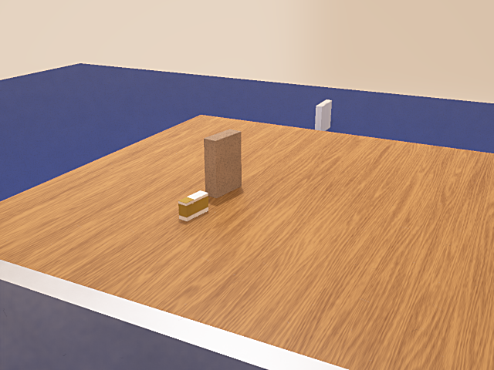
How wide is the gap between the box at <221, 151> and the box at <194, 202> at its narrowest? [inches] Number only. 2.2
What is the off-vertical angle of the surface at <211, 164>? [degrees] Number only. 0
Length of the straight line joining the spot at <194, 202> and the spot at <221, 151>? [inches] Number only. 5.3
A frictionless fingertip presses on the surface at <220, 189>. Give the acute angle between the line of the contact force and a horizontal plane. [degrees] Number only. 0
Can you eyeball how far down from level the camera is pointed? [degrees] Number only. 22
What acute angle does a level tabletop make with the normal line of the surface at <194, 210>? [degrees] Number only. 0
